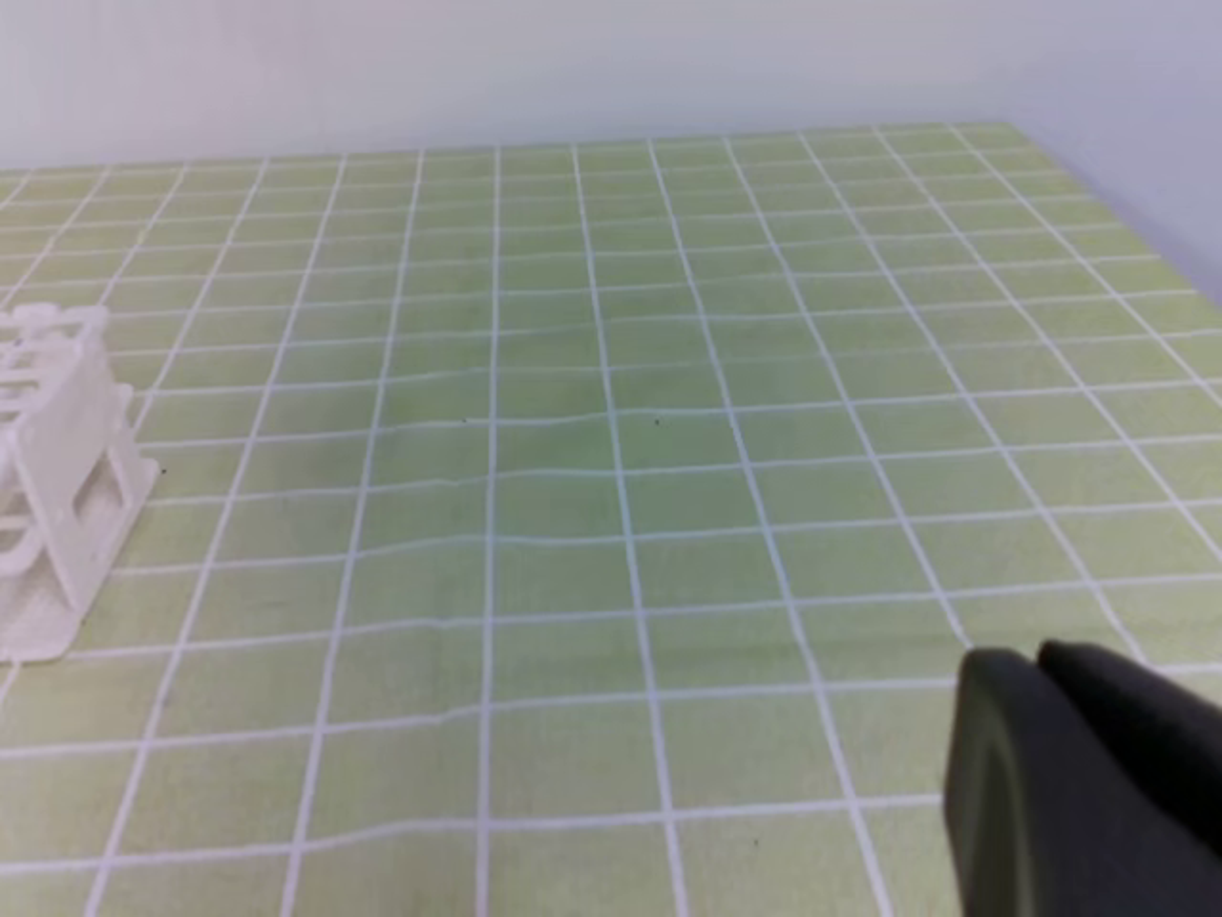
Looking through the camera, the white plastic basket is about 351 mm away.
